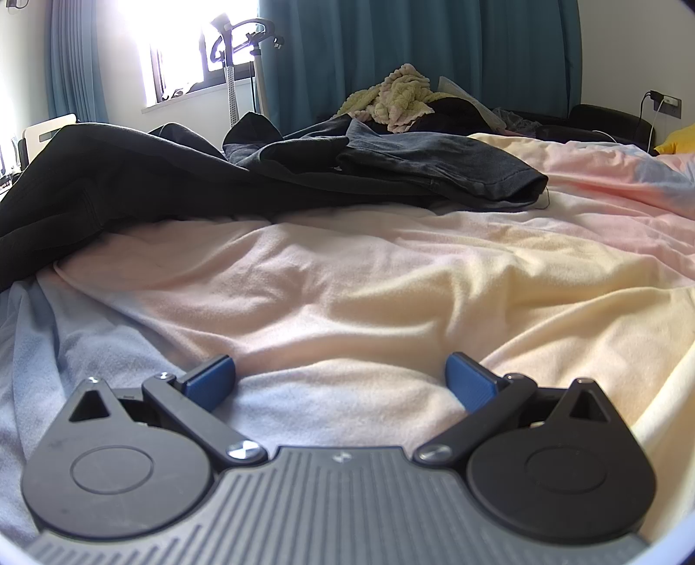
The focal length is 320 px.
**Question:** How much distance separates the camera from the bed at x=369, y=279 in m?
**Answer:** Around 0.190 m.

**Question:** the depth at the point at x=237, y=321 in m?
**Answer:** Around 0.177 m.

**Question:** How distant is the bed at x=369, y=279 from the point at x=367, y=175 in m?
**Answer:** Around 0.145 m.

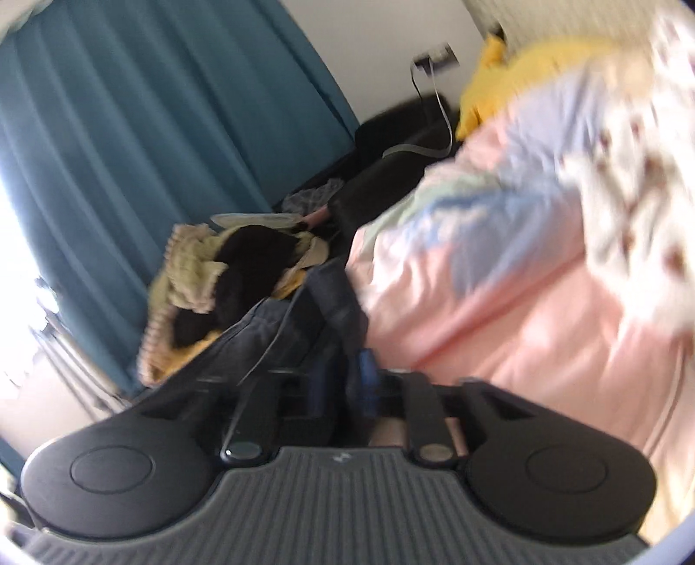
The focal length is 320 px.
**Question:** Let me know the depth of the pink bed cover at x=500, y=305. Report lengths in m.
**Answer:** Around 0.242 m.

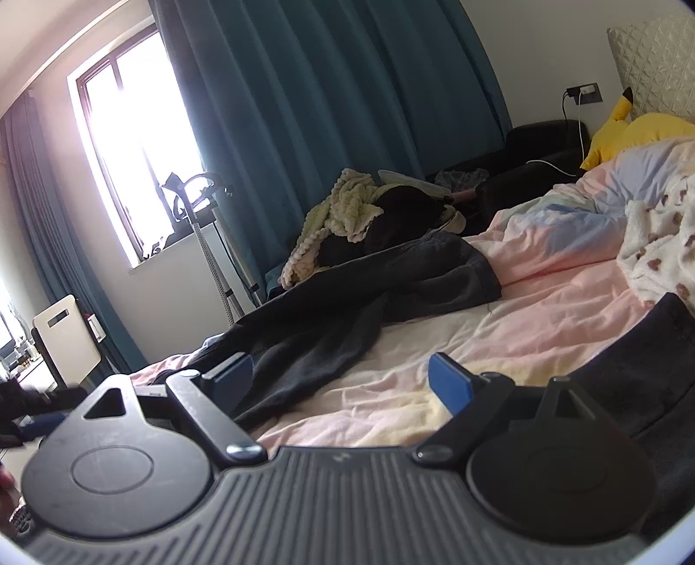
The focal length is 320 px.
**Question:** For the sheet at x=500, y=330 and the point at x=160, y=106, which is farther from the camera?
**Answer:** The point at x=160, y=106.

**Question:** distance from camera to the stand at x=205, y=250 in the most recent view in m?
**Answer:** Around 1.320 m.

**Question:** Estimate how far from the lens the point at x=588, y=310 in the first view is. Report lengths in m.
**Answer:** Around 0.144 m.

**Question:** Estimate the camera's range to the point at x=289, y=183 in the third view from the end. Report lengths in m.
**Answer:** Around 0.286 m.

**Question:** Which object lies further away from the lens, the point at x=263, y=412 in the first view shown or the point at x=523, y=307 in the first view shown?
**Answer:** The point at x=523, y=307 in the first view shown.

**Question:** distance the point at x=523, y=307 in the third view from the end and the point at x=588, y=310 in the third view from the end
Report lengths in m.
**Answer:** Around 0.042 m.

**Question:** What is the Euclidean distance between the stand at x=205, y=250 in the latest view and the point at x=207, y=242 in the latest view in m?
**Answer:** Around 0.102 m.

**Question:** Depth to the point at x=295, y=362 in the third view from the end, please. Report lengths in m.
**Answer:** Around 0.155 m.

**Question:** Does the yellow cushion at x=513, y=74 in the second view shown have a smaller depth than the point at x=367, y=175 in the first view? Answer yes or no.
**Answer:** No.

